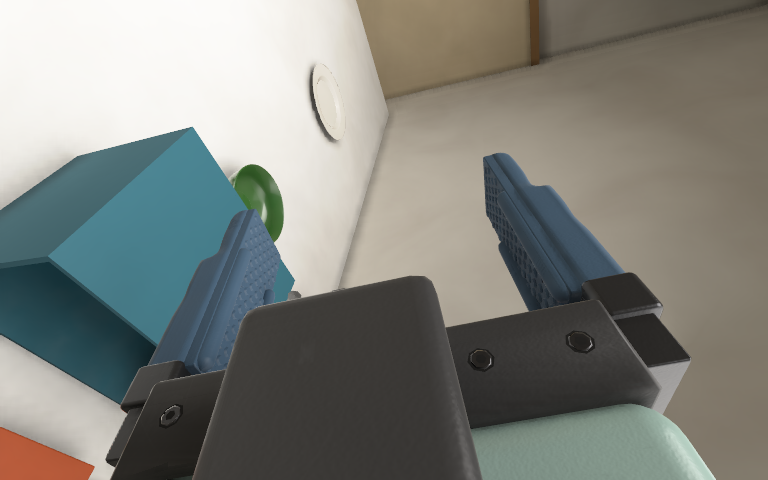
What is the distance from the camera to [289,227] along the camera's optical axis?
90.6 cm

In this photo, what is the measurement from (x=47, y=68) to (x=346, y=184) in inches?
35.71

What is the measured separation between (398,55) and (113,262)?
2.030 m

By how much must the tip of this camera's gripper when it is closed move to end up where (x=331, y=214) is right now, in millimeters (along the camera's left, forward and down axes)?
(161, 993, -67)

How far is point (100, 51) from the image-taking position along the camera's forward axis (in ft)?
1.633

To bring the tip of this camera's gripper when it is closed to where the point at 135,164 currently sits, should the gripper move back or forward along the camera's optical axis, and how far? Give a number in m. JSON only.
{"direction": "forward", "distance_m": 0.201}

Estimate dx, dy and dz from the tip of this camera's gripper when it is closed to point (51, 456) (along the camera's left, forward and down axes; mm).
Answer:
(332, 211, 232)

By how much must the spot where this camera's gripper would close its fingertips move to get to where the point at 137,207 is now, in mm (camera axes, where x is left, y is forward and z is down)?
(217, 171, -16)

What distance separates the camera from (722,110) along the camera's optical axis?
1232 mm

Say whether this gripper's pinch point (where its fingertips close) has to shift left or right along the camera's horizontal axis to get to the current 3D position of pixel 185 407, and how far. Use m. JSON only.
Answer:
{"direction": "left", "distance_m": 0.035}

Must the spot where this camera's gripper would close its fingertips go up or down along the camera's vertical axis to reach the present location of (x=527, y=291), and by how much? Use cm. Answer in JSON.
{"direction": "down", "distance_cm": 2.9}

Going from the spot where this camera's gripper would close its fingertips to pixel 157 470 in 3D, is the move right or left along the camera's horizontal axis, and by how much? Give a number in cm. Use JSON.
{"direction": "left", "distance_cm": 3.5}

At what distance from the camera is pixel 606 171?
3.853 ft

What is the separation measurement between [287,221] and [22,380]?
57.2cm

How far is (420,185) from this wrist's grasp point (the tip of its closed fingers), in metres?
1.285

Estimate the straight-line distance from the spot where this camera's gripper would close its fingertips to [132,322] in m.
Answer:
0.274

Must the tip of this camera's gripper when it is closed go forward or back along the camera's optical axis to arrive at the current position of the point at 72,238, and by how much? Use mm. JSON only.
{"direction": "forward", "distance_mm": 117}

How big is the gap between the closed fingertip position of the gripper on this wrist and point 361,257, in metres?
1.054

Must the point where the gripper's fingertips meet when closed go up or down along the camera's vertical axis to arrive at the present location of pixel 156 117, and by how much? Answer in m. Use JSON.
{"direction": "up", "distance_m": 0.179}

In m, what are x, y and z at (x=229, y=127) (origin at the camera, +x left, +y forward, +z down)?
(0.311, 0.734, -0.226)
